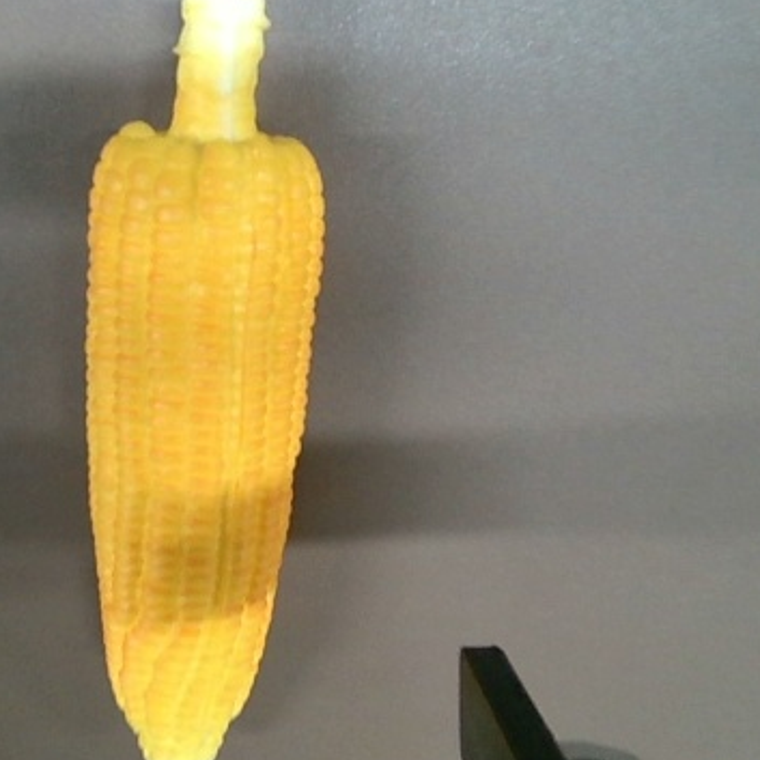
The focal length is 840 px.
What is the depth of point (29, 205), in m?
0.204
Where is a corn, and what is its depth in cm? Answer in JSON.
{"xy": [207, 212], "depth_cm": 16.7}
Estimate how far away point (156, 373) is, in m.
0.177
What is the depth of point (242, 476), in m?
0.187
